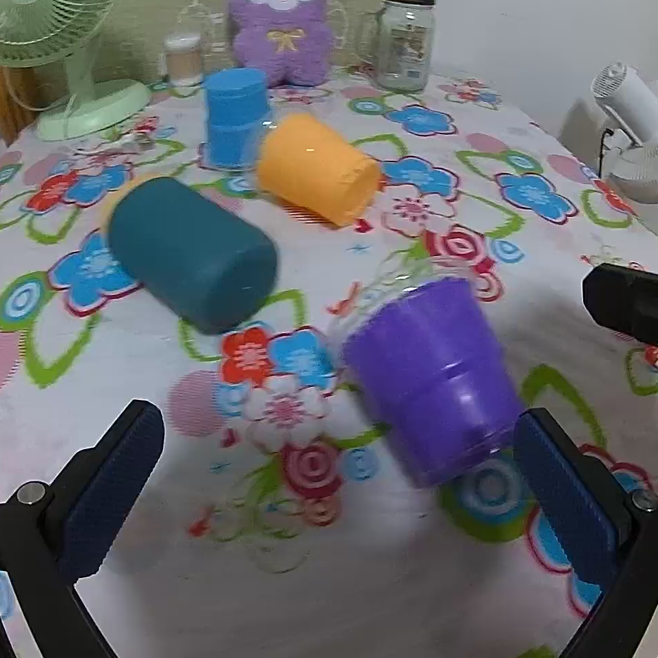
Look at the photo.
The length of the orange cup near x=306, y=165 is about 88 millimetres.
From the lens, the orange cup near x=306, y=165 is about 278 millimetres away.
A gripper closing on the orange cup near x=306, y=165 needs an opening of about 58 millimetres.
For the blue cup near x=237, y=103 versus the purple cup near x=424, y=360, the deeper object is the blue cup.
